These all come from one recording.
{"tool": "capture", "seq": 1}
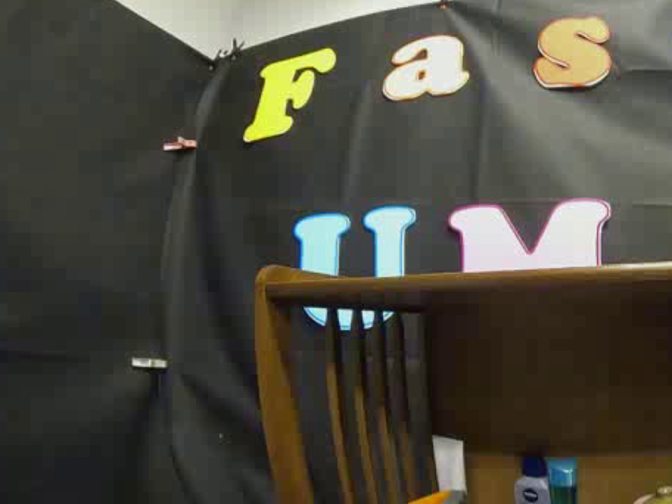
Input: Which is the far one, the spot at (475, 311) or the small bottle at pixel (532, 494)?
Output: It would be the spot at (475, 311).
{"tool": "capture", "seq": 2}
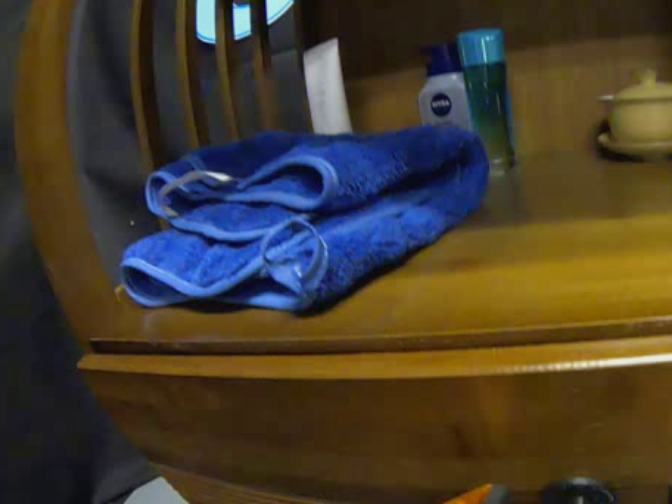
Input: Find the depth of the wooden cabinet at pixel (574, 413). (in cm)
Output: Close to 11.5 centimeters.
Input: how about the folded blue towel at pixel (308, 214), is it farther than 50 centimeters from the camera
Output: no
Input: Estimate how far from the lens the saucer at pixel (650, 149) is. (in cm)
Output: Close to 29.9 centimeters.
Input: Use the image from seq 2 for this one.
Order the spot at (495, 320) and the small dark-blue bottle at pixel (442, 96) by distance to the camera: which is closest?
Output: The closer one is the spot at (495, 320).
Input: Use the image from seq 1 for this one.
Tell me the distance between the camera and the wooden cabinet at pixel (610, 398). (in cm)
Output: Roughly 53.5 centimeters from the viewpoint.
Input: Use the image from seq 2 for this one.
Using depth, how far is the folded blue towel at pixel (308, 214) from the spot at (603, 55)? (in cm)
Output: Around 34.0 centimeters.
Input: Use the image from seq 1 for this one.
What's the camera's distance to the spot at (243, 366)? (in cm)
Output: Depth: 129.2 centimeters.
